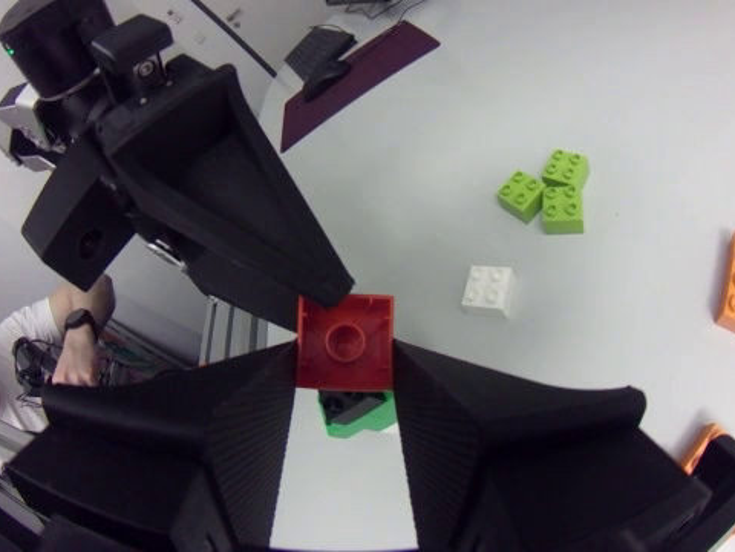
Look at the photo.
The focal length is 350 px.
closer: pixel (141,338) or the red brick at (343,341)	The red brick at (343,341)
